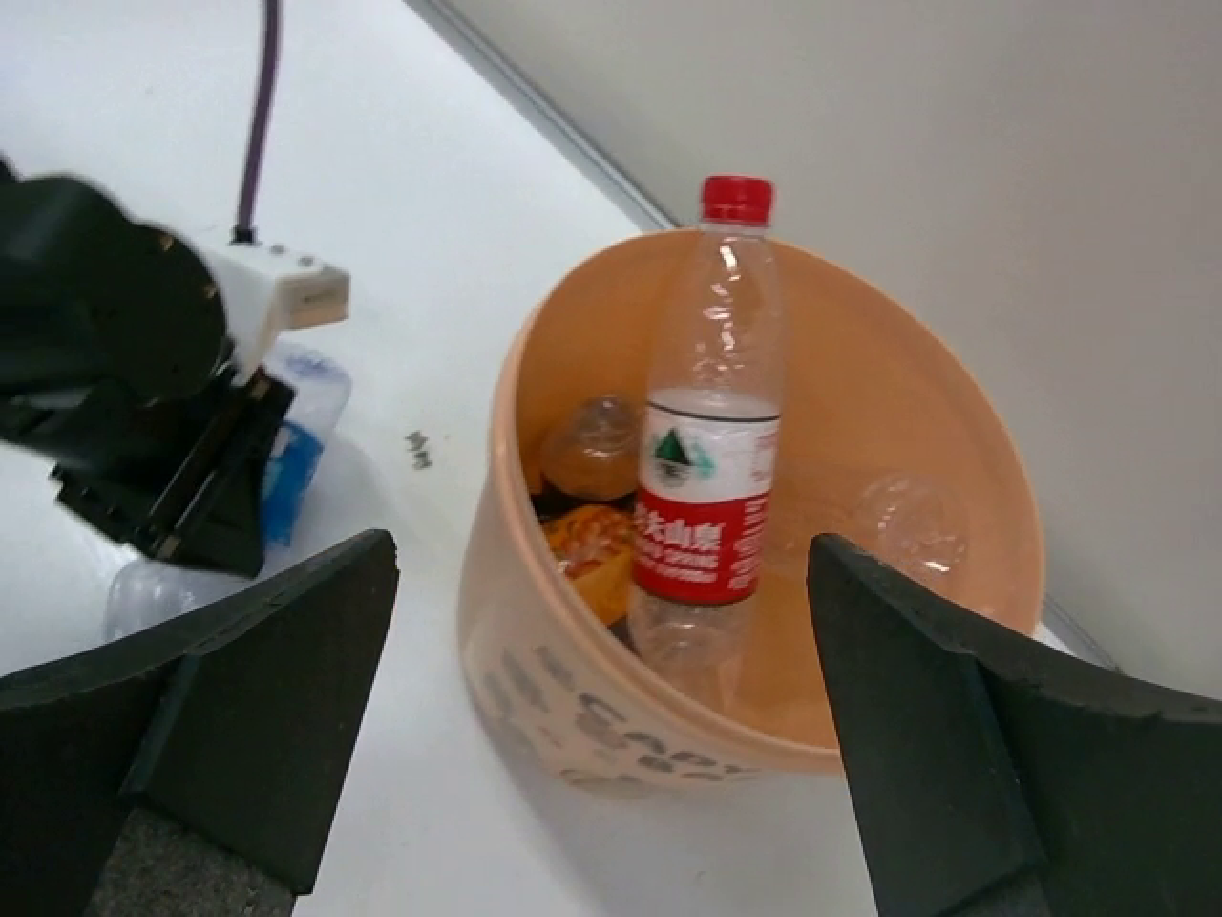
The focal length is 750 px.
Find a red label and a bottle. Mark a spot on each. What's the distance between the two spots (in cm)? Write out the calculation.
Red label: pixel (697, 549), depth ≈ 34.2 cm
Bottle: pixel (711, 425), depth ≈ 32.9 cm
Difference across the image ≈ 5.6 cm
Depth difference = 34.2 - 32.9 = 1.3 cm
Straight-line distance = √(difference across the image² + depth difference²) = √(5.6² + 1.3²) = 5.7 cm
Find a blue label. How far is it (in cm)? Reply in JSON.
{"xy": [294, 449], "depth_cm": 42.3}
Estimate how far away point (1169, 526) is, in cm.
54.6
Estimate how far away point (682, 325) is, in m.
0.34
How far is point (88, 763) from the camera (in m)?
0.07
